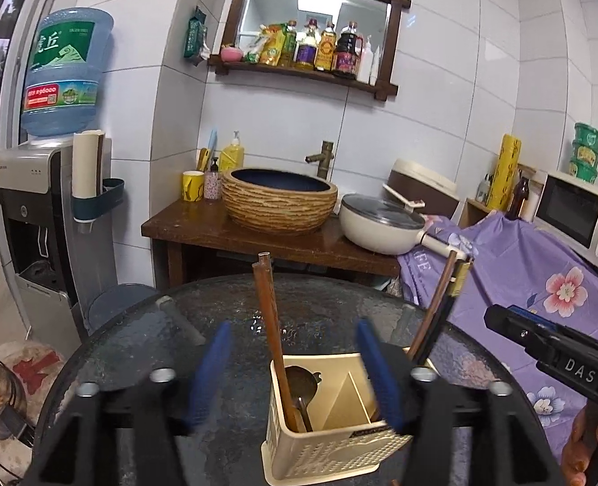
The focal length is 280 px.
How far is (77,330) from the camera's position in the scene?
2.036ft

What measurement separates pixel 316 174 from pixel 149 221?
2.169 ft

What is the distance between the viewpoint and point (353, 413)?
197mm

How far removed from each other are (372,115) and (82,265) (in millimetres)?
1212

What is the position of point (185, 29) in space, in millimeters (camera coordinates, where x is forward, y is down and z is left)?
(632, -700, 364)

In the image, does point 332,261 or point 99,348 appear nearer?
point 99,348

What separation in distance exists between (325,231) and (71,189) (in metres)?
0.80

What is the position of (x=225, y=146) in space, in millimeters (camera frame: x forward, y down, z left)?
(1090, -413, 310)

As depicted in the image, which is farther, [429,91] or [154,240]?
[429,91]

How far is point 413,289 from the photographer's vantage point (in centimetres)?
75.9

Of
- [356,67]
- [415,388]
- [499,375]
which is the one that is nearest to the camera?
[415,388]

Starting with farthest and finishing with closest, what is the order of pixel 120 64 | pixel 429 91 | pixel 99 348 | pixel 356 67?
1. pixel 429 91
2. pixel 356 67
3. pixel 120 64
4. pixel 99 348

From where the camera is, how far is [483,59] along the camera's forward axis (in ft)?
2.89

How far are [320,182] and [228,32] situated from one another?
0.76 m

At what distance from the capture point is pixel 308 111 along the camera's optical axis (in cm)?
103.8

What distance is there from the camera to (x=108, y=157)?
695 mm

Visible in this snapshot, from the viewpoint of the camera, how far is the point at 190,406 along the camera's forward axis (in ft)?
0.20

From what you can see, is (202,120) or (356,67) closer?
(356,67)

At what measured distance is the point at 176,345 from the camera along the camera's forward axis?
370 mm

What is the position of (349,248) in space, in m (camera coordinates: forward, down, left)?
(0.827, 0.017, -0.152)

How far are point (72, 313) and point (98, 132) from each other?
1.741ft

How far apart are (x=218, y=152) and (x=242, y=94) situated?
27.4 centimetres

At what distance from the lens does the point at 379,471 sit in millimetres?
230
